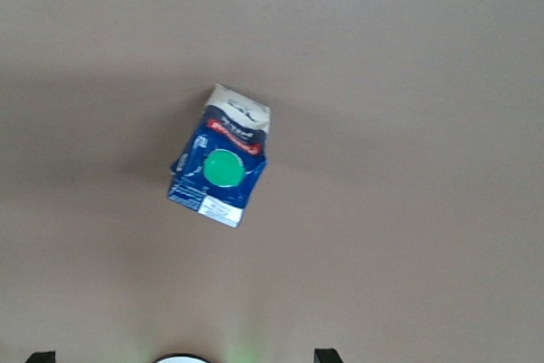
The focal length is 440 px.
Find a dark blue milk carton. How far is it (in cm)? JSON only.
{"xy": [220, 165], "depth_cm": 38.6}
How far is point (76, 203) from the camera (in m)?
0.632
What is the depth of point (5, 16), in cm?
53.5
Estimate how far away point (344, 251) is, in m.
0.640
